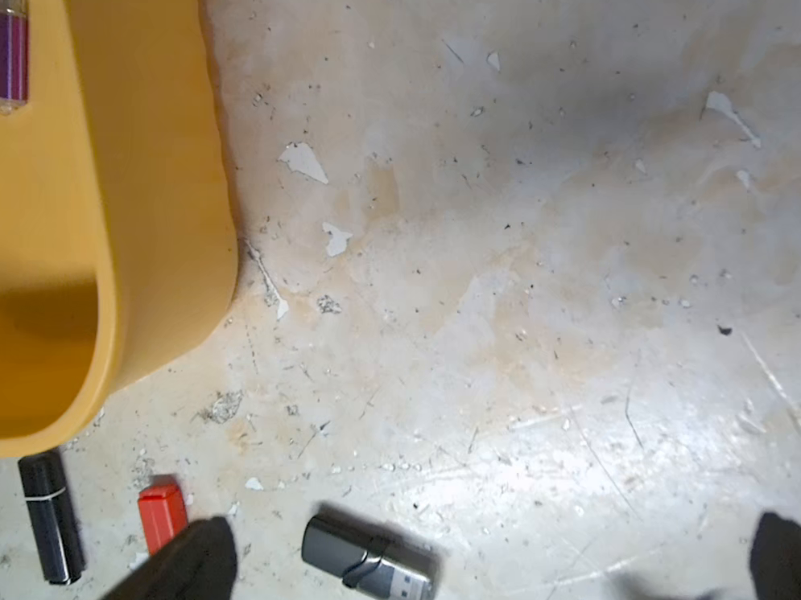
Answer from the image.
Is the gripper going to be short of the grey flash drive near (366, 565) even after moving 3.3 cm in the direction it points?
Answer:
Yes.
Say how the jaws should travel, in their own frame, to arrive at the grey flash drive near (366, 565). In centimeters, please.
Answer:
3.8 cm to the left / 10.0 cm down / 6.8 cm forward.
